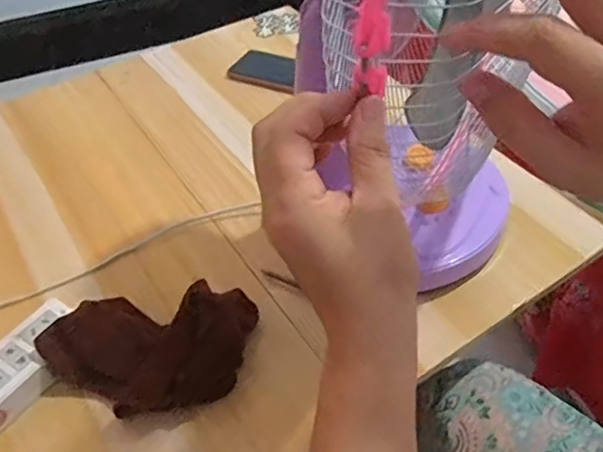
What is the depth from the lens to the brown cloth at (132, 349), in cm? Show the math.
Opposite edges: (38, 355), (259, 315)
Physical size parallel to the image plane: about 19.8 cm
Apparent size = sqrt((259 - 38)^2 + (355 - 315)^2) = 225 px
Focal length: about 600 px
Distance = focal length * physical size / apparent size = 600 * 19.8 / 225 = 52.8 cm
